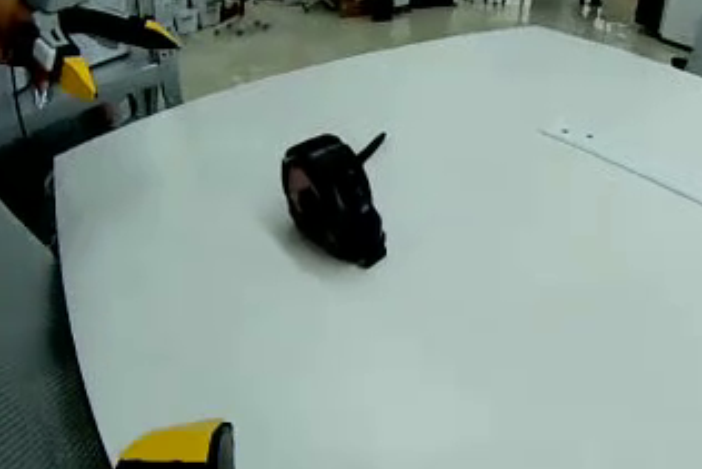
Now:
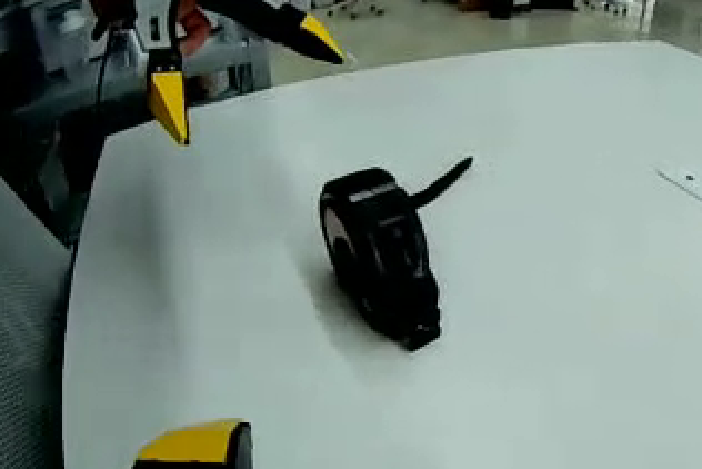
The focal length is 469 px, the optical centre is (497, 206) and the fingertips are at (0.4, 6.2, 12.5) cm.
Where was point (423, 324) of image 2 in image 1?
[375, 246]
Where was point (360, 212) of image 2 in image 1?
[320, 164]
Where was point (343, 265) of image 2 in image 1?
[305, 212]
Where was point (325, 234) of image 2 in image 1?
[287, 191]
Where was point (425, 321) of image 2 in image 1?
[374, 243]
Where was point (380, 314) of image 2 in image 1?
[341, 243]
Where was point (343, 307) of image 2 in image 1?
[307, 246]
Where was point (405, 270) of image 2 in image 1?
[357, 203]
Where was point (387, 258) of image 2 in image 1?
[345, 196]
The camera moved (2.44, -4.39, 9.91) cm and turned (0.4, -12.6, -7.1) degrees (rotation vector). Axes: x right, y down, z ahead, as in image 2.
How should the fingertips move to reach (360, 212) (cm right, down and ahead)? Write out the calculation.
Match in image 1: (320, 164)
Lens distortion: too large to triangulate
Depth ≈ 25.6 cm
Right of the camera ≈ -7.7 cm
Down from the camera ≈ 0.3 cm
Offset = (right, down, depth) - fingertips = (-7.7, 0.3, 25.6) - (0.4, 6.2, 12.5) = (-8.1, -5.9, 13.1) cm
Is that point where the fingertips would close? no
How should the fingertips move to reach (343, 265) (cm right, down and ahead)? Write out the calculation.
Match in image 1: (305, 212)
Lens distortion: too large to triangulate
Depth ≈ 28.1 cm
Right of the camera ≈ -9.7 cm
Down from the camera ≈ 3.7 cm
Offset = (right, down, depth) - fingertips = (-9.7, 3.7, 28.1) - (0.4, 6.2, 12.5) = (-10.1, -2.5, 15.6) cm
Is that point where the fingertips would close? no
